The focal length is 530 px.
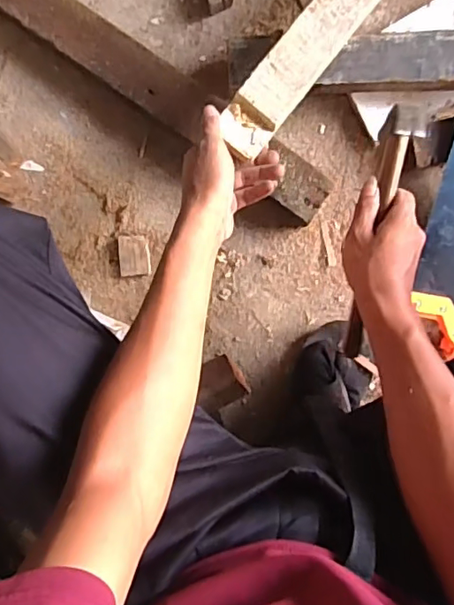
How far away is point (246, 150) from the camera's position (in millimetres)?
563

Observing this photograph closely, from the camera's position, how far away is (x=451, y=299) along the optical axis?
72.9cm

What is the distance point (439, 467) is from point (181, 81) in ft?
1.725

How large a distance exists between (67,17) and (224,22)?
197mm

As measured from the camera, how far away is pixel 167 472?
404 millimetres

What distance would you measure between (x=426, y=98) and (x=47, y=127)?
0.485 m

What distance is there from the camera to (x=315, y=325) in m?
0.730

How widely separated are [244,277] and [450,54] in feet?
1.148

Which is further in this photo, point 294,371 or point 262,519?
point 294,371

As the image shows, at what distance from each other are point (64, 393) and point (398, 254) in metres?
0.333

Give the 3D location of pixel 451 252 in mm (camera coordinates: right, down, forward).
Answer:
(285, -62, 711)

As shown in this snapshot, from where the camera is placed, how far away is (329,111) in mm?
721

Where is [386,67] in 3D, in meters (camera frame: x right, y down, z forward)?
(0.184, -0.272, 0.662)

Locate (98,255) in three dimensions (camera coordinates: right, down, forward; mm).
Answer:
(-175, -62, 720)

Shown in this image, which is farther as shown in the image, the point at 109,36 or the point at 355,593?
the point at 109,36

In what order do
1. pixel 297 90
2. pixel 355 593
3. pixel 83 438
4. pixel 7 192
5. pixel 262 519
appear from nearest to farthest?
pixel 355 593 < pixel 83 438 < pixel 262 519 < pixel 297 90 < pixel 7 192

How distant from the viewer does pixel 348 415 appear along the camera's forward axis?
560 mm

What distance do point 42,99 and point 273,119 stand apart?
0.345m

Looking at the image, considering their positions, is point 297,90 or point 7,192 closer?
point 297,90

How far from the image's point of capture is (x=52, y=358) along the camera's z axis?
17.31 inches

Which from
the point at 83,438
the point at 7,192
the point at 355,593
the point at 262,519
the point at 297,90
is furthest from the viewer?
the point at 7,192

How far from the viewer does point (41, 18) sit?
666 millimetres

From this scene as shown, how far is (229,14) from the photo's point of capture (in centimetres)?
71.6
